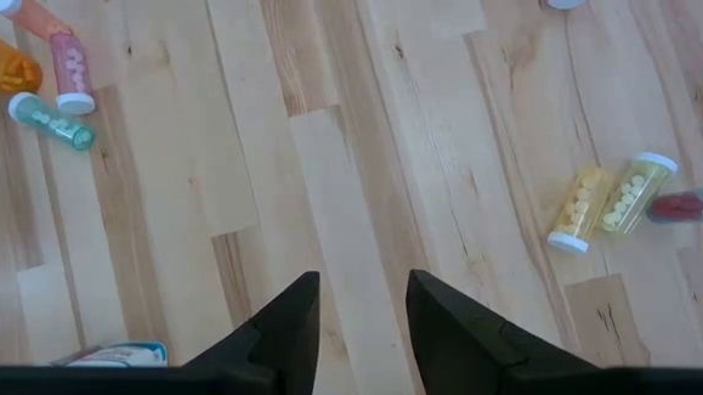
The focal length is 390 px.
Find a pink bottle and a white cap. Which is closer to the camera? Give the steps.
Pink bottle: at (75, 102), depth ≈ 32.0 cm
White cap: at (561, 241), depth ≈ 28.5 cm
Comparison: 28.5 < 32.0
Closer to the camera: white cap
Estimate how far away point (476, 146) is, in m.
0.31
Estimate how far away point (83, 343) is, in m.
0.33
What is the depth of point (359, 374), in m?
0.31
